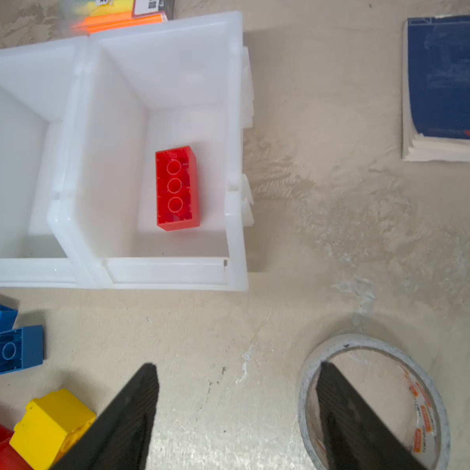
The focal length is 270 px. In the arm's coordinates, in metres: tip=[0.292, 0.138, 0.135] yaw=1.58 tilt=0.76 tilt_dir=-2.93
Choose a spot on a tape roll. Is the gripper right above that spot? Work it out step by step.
Tape roll: pixel (431, 452)
Where the gripper would land: (264, 342)
Offset right in the image: about 0.101 m
Offset up in the image: about -0.057 m
Image right, in the arm's axes = (cos(yaw), sin(yaw)) = (cos(1.58), sin(1.58)) = (-0.009, 1.000)
Image up, in the arm's axes = (-sin(yaw), cos(yaw)) = (-1.000, -0.009)
Move = offset right * image right + offset up * image up = 0.101 * (-0.009, 1.000) + (-0.057) * (-1.000, -0.009) = (0.056, 0.102) m
Goal = tip + move = (0.292, 0.138) + (0.056, 0.102) = (0.348, 0.240) m
Distance to move = sqrt(0.056^2 + 0.102^2) = 0.116 m
Lined up (within 0.02 m)? 0.116 >= 0.02, so no
